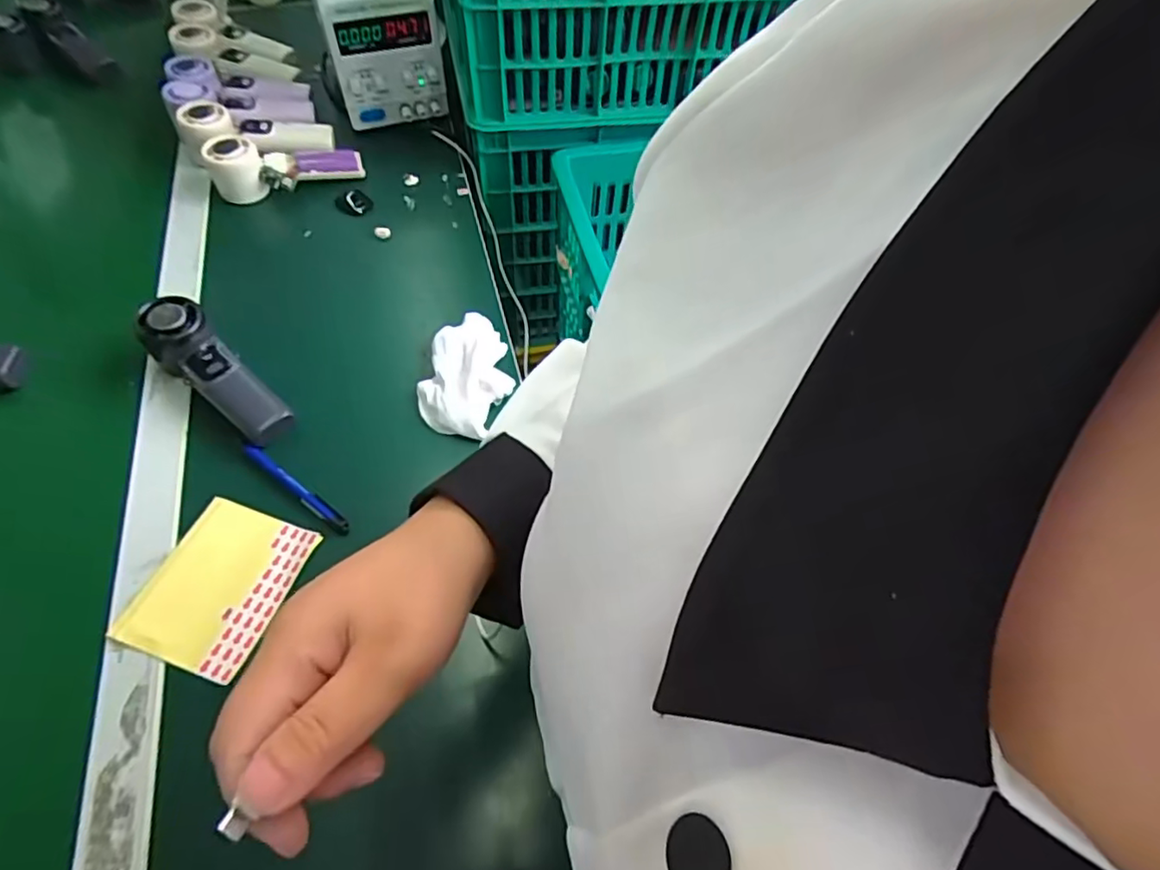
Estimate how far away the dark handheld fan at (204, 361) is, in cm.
54.5
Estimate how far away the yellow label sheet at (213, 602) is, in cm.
46.2
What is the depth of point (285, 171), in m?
0.679
